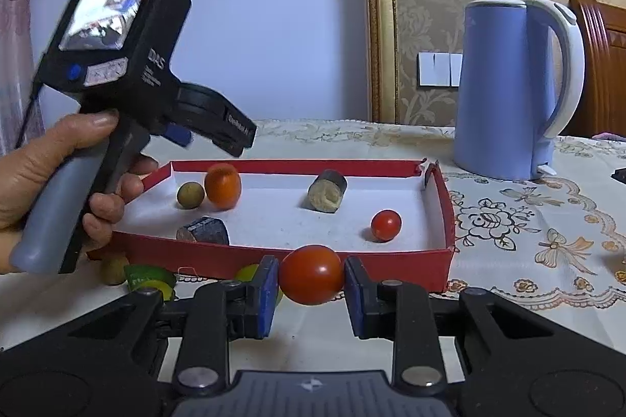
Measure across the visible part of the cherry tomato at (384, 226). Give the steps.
Real span ≈ 3.0 cm
Endpoints: (373, 238), (398, 213)
Apparent span = √((398 - 373)² + (238 - 213)²) = 35 px
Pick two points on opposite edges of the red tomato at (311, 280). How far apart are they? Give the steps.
Real span ≈ 2.2 cm
Endpoints: (311, 245), (311, 305)
Apparent span = 305 - 245 = 60 px
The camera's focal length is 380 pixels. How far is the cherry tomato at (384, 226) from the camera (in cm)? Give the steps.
Depth = focal length · real span / apparent span = 380 · 3.0 / 35 = 32.6 cm
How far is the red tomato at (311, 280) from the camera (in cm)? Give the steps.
Depth = focal length · real span / apparent span = 380 · 2.2 / 60 = 13.9 cm
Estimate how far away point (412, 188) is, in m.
0.422
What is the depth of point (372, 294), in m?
0.102
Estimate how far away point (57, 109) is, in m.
1.211
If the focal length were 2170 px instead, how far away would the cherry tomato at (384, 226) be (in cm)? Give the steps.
Depth = focal length · real span / apparent span = 2170 · 3.0 / 35 = 186.0 cm
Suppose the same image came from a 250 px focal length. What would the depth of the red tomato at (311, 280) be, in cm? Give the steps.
Depth = focal length · real span / apparent span = 250 · 2.2 / 60 = 9.2 cm
